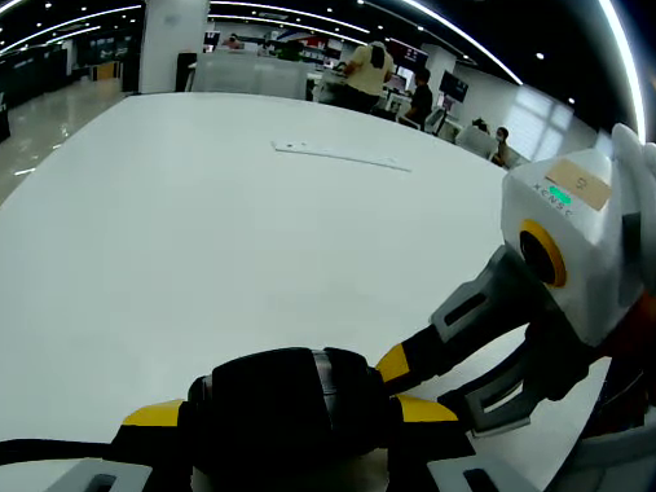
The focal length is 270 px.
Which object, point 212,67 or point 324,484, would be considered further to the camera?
point 212,67

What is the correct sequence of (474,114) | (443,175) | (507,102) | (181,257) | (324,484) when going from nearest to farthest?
1. (324,484)
2. (181,257)
3. (443,175)
4. (507,102)
5. (474,114)

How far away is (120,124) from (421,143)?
831mm

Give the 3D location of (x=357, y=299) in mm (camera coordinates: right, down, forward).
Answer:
(25, 45, 228)

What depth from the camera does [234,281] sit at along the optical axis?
208 millimetres

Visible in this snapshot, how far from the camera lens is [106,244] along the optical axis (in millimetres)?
198

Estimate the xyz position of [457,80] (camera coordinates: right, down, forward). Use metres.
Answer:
(2.455, -3.107, 4.063)

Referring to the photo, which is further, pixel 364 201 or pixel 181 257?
pixel 364 201

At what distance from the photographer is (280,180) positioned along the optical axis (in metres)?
0.355

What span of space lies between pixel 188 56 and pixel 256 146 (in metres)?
4.752

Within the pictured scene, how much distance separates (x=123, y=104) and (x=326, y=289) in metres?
0.866

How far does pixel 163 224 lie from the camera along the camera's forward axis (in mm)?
237

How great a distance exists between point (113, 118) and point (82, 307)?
60.4cm

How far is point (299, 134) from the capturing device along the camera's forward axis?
537mm

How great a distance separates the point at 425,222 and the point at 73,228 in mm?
439

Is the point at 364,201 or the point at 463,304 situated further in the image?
the point at 364,201

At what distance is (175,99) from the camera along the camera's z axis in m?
0.658

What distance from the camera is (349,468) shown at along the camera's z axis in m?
0.122

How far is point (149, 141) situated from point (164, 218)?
0.833 feet

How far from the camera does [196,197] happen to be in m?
0.283

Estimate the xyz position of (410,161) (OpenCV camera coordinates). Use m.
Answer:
(0.190, -0.194, 0.589)

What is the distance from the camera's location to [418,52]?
4.983 meters

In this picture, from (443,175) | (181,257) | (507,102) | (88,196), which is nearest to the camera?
(181,257)
